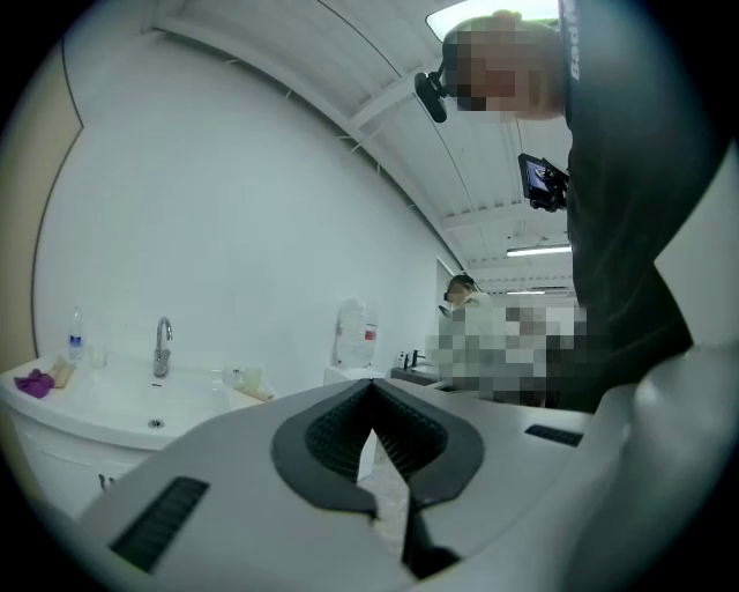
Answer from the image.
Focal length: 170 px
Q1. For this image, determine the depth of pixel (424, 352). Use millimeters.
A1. ~2210 millimeters

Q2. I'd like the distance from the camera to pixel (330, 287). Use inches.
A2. ~47.8 inches

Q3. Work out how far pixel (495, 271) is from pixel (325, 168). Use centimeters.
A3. ~424.1 centimeters

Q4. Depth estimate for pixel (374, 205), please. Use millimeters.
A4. ~1613 millimeters

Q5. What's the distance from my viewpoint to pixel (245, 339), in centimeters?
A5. ~78.4 centimeters

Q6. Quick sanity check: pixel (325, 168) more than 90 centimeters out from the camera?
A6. Yes

